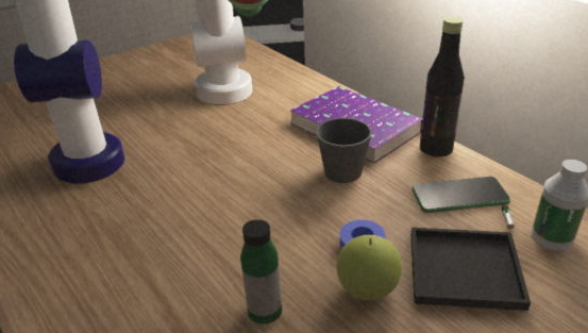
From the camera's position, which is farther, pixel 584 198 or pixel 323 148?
pixel 323 148

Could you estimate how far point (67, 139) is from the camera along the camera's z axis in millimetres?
889

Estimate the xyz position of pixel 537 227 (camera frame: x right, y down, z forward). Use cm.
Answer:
(33.9, 8.4, 73.2)

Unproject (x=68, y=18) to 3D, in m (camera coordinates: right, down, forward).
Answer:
(-0.323, -0.212, 0.821)

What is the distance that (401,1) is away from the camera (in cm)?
134.2

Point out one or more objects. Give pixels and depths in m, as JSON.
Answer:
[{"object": "cup", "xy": [343, 156], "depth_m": 0.841}, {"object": "tray", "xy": [467, 269], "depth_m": 0.701}, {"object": "phone", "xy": [459, 194], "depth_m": 0.829}, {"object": "bottle", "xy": [261, 272], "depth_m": 0.601}]

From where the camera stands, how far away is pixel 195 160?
0.956 m

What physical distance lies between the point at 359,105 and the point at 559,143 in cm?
44.9

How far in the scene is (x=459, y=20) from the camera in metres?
0.825

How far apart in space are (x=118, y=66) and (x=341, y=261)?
0.866 metres

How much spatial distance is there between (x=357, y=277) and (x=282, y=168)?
0.332 meters

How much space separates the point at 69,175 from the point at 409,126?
1.889 feet

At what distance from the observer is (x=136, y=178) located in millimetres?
917

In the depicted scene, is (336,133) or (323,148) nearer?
(323,148)

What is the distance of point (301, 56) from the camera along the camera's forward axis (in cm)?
285.7

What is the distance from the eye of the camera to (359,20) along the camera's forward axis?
1.489m

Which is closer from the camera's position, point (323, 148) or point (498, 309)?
point (498, 309)

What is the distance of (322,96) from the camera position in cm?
107.7
